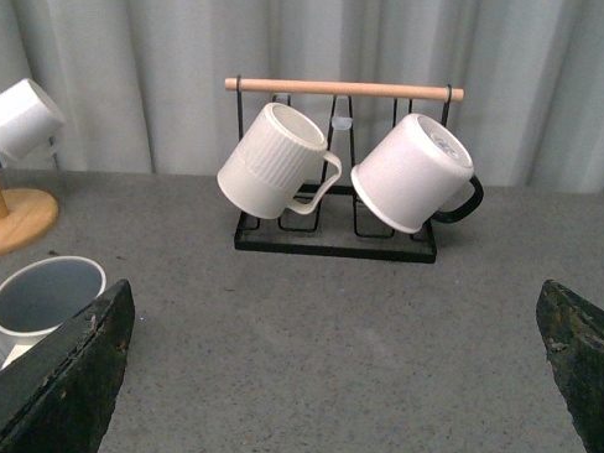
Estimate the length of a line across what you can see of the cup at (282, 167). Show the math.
Real size ≈ 11.4 cm
Edges: (248, 213), (315, 124)
Apparent size = √((315 − 248)² + (213 − 124)²) = 111 px
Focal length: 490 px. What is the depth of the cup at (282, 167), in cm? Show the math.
Distance = focal length × real size ÷ apparent size = 490 × 11.4 ÷ 111 = 50.3 cm
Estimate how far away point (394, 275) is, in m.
0.522
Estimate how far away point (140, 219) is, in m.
0.607
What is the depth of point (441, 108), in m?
0.535
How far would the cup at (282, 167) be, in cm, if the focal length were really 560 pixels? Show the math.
Distance = focal length × real size ÷ apparent size = 560 × 11.4 ÷ 111 = 57.5 cm
